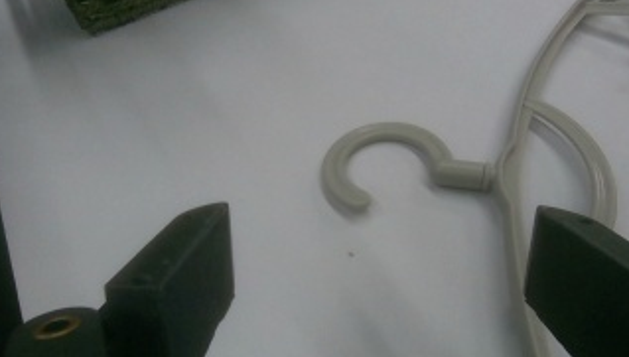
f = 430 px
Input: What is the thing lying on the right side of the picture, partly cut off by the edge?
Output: It's a grey clothes hanger.
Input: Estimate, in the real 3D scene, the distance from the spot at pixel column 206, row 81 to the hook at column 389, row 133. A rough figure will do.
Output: 13 cm
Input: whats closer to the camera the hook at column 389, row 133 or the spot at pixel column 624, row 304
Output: The spot at pixel column 624, row 304
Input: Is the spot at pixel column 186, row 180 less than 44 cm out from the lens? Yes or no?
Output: Yes
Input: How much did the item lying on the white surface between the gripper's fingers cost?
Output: I can't tell its price from the photo.
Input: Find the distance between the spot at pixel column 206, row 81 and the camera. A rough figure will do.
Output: 28 cm
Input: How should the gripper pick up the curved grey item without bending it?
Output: Close gently around its sturdy neck, and avoid squeezing or twisting the thin arms.
